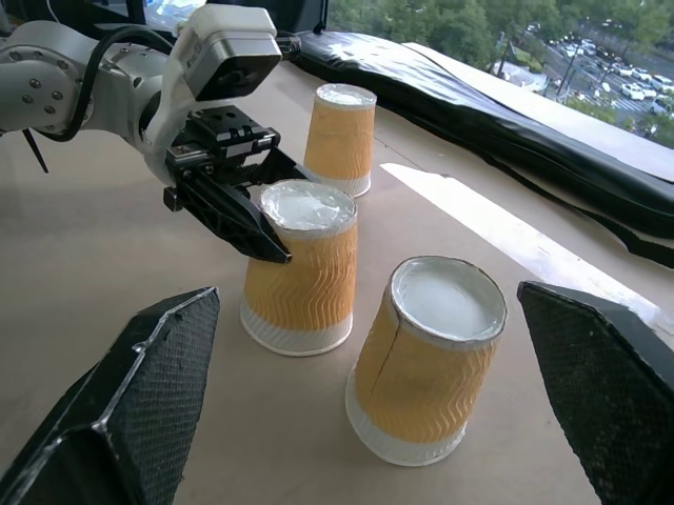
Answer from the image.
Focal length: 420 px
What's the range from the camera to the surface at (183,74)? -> 0.226 m
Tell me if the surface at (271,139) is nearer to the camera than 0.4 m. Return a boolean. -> true
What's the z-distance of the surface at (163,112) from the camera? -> 0.239 m
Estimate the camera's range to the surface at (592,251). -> 0.372 m
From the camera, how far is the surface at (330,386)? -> 0.237 m
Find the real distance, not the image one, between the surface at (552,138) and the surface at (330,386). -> 0.392 m
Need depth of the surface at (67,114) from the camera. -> 0.266 m
